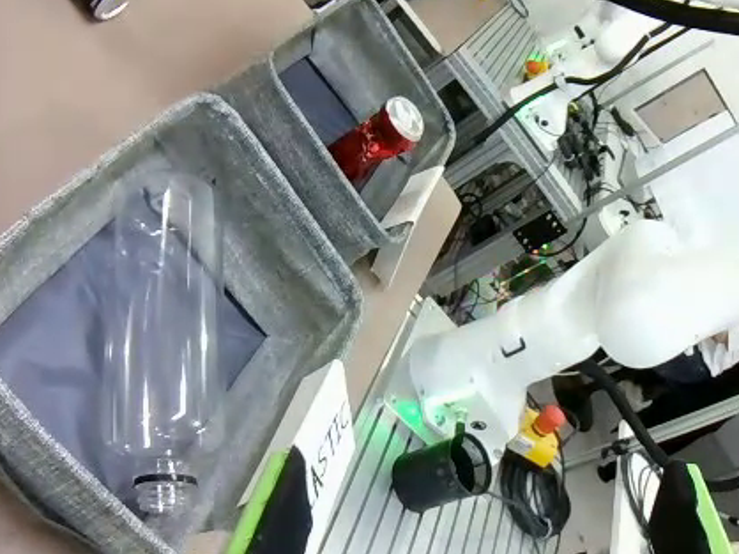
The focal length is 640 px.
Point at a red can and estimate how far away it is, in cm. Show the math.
Position in the image: (391, 133)
Opposite edges: (365, 120), (392, 157)
Apparent span = √((392 − 365)² + (157 − 120)²) = 46 px
True span ≈ 4.8 cm
Distance = focal length × true span / apparent span = 640 × 4.8 / 46 = 66.8 cm
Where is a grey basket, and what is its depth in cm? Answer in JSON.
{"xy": [285, 271], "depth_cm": 52.6}
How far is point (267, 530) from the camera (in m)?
0.114
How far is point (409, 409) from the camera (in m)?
0.862
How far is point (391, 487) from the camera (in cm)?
79.5
